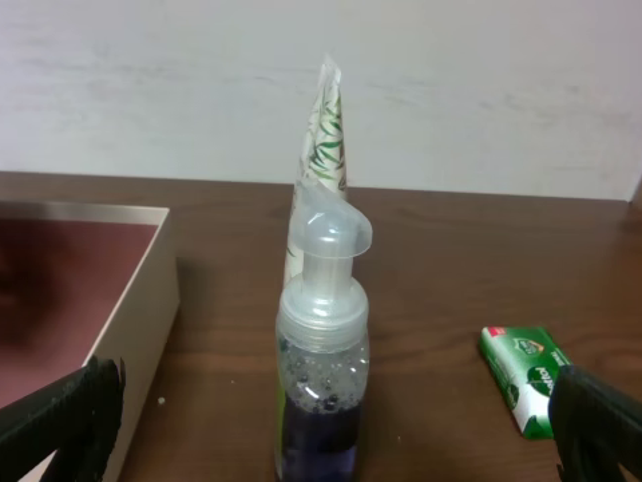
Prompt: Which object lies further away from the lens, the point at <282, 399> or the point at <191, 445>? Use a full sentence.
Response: Between the point at <282, 399> and the point at <191, 445>, the greater distance from the camera belongs to the point at <191, 445>.

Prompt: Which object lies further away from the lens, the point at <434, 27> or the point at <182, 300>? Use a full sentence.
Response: Between the point at <434, 27> and the point at <182, 300>, the greater distance from the camera belongs to the point at <434, 27>.

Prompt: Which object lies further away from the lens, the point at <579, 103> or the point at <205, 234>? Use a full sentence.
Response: Between the point at <579, 103> and the point at <205, 234>, the greater distance from the camera belongs to the point at <579, 103>.

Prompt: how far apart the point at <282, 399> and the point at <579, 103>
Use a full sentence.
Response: As the crow flies, the point at <282, 399> to the point at <579, 103> is 579 mm.

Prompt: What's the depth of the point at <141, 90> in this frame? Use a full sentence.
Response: The distance between the lens and the point at <141, 90> is 539 mm.

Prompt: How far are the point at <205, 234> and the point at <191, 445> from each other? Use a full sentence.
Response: The segment joining the point at <205, 234> and the point at <191, 445> has a length of 256 mm.

